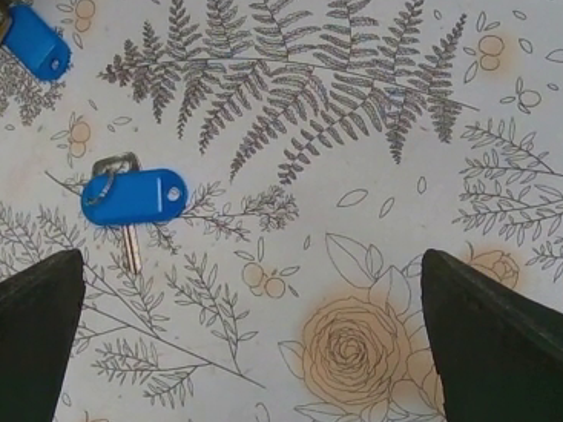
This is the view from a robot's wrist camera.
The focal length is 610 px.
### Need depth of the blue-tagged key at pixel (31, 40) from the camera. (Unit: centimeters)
Looks like 28.9 centimeters.

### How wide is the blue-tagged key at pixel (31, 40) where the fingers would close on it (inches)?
I'd put it at 0.9 inches.

